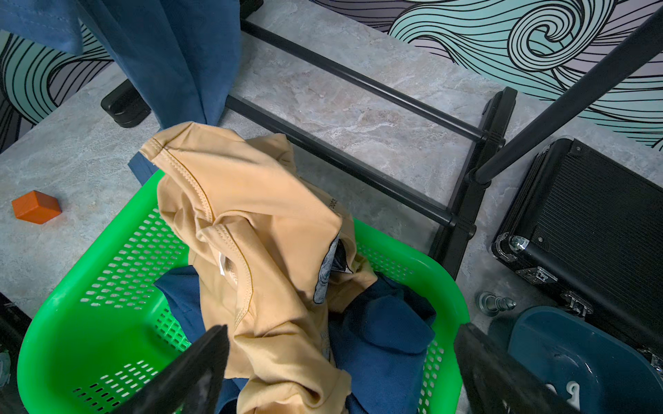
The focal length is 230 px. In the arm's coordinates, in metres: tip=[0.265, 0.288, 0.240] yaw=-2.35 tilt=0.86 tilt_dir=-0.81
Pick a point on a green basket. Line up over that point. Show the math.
Green basket: at (104, 335)
Going straight down, the gripper lands at: (333, 320)
Error right in the image ≈ -0.252 m
Error up in the image ≈ -0.015 m
Image right, in the arm's axes = (cos(yaw), sin(yaw)) = (cos(-2.35), sin(-2.35)) = (-0.703, -0.711)
Image up, in the arm's axes = (-sin(yaw), cos(yaw)) = (0.711, -0.703)
Move = error right * image right + error up * image up = -0.252 * (-0.703, -0.711) + (-0.015) * (0.711, -0.703) = (0.166, 0.190) m
Goal = tip + move = (0.265, 0.288) + (0.166, 0.190) = (0.431, 0.478) m
Distance to move = sqrt(0.166^2 + 0.190^2) = 0.252 m
Lined up before the move (within 0.02 m)? 0.252 >= 0.02, so no
